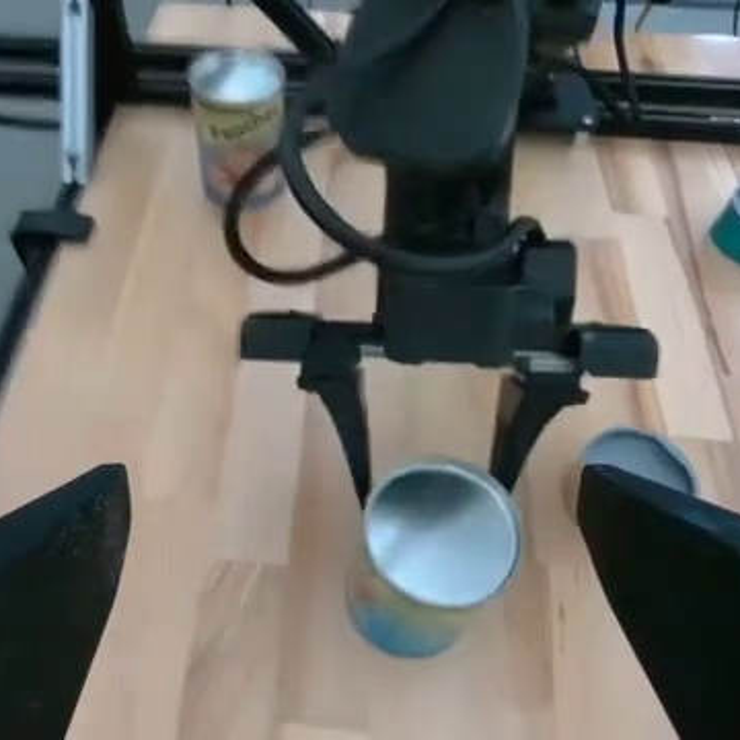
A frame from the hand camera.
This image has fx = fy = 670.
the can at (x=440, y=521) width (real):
5.9 cm
